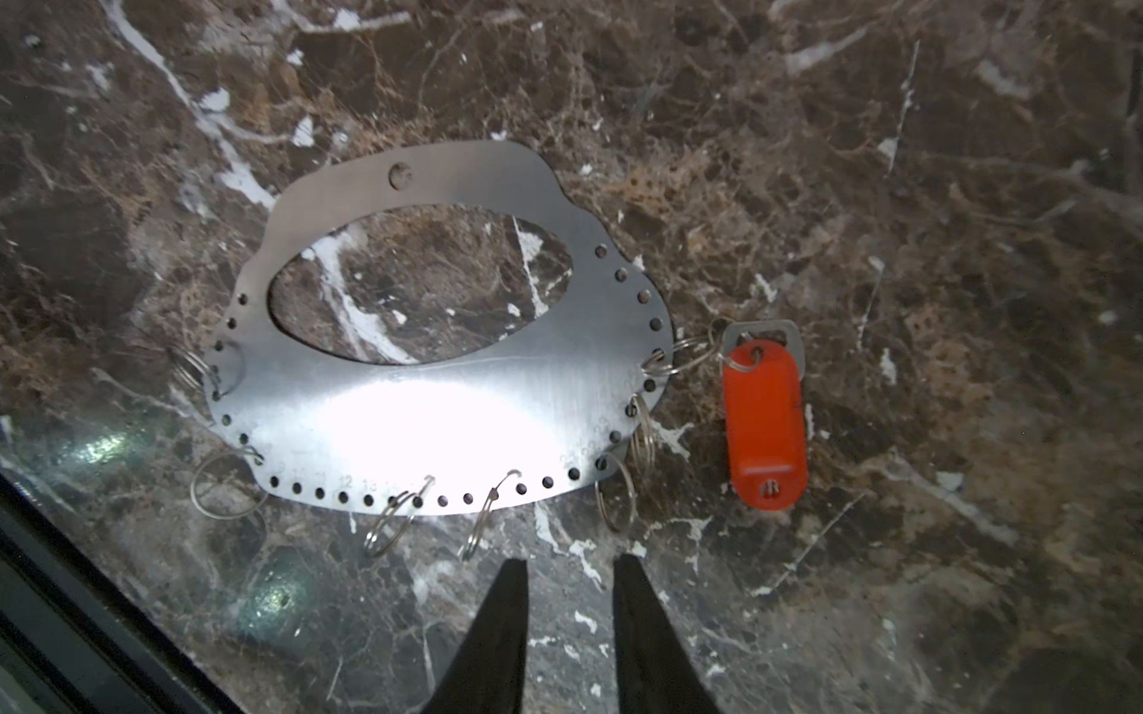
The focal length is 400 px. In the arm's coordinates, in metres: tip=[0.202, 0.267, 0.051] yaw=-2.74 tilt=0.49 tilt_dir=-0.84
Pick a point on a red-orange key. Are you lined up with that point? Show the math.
Red-orange key: at (759, 392)
Going straight down, the gripper lands at: (587, 511)
Offset right in the picture: about 0.052 m
Offset up in the picture: about 0.039 m
Picture right, in the arm's axes = (cos(yaw), sin(yaw)) = (cos(-2.74), sin(-2.74)) = (-0.920, -0.391)
Picture up, in the arm's axes = (-sin(yaw), cos(yaw)) = (0.391, -0.920)
Move = offset right * picture right + offset up * picture up = 0.052 * (-0.920, -0.391) + 0.039 * (0.391, -0.920) = (-0.033, -0.056) m
New position = tip + move = (0.202, 0.267) + (-0.033, -0.056) = (0.169, 0.211) m
Length of the move = sqrt((-0.033)^2 + (-0.056)^2) = 0.065 m
Lined up (within 0.02 m)? 0.065 >= 0.02, so no
